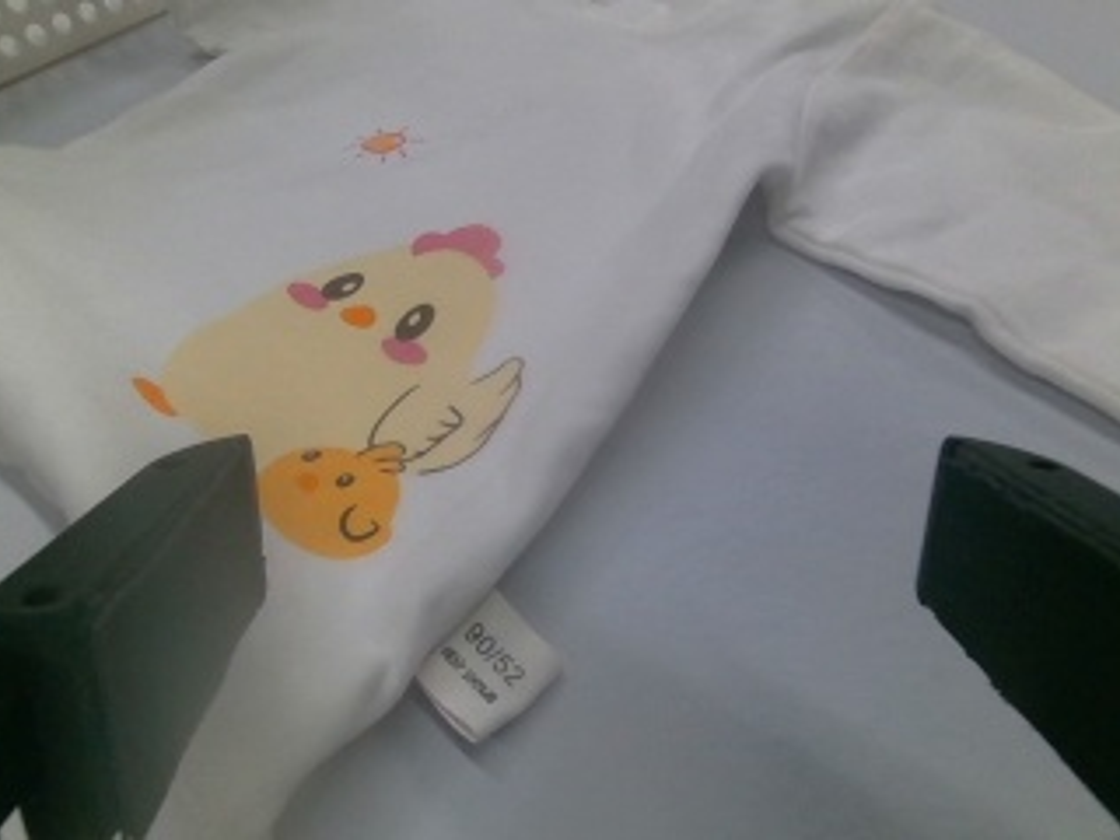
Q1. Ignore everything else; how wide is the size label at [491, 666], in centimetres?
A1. Close to 2.3 cm.

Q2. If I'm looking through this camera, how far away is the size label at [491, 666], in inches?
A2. I'd say 5.7 in.

